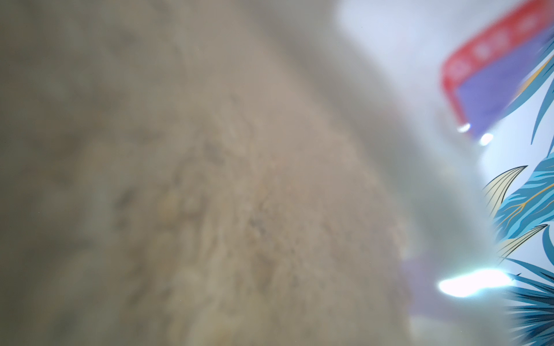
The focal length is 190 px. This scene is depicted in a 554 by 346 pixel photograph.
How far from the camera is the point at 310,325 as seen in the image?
0.272ft

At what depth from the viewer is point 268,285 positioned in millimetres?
74

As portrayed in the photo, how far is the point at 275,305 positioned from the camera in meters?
0.077

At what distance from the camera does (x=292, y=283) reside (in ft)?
0.305

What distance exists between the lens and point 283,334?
6.3 cm
